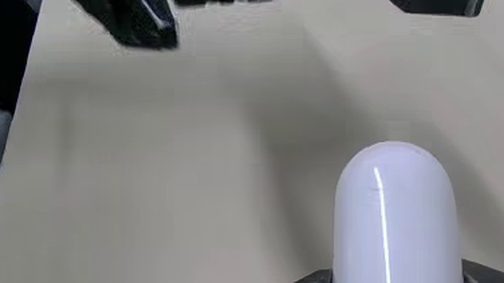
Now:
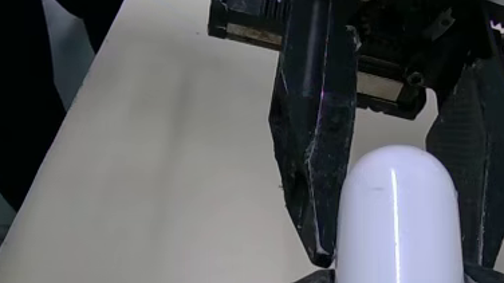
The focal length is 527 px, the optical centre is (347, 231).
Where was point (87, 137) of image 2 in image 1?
[27, 183]
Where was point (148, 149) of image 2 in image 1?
[89, 177]
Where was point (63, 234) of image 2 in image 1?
[25, 276]
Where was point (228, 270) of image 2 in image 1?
[194, 262]
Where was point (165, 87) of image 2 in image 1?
[92, 118]
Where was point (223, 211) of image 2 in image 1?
[175, 211]
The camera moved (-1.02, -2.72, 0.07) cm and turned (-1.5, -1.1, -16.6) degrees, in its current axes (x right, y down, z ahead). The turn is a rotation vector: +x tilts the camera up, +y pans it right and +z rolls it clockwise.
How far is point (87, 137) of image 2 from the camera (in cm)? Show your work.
Same point in image 1: (27, 183)
Lens distortion: small
Without the rotation = (27, 183) rotated by (1.5, 1.1, 16.6) degrees = (68, 82)
Parallax in y = 82 - 137 = -55 px
Pixels from centre = 82 - 231 = -149 px
Depth = (focal length * move down - pixels from centre * move ahead) / parallax = (527 * (-2.72) - (-149) * 0.07) / (-55) = (-1433.44 - (-10.43)) / (-55) = -1423.01 / (-55) = 25.9 cm
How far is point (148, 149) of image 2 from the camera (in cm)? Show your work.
Same point in image 1: (89, 177)
Lens distortion: small
Without the rotation = (89, 177) rotated by (1.5, 1.1, 16.6) degrees = (128, 94)
Parallax in y = 94 - 149 = -55 px
Pixels from centre = 94 - 231 = -137 px
Depth = (focal length * move down - pixels from centre * move ahead) / parallax = (527 * (-2.72) - (-137) * 0.07) / (-55) = (-1433.44 - (-9.59)) / (-55) = -1423.85 / (-55) = 25.9 cm
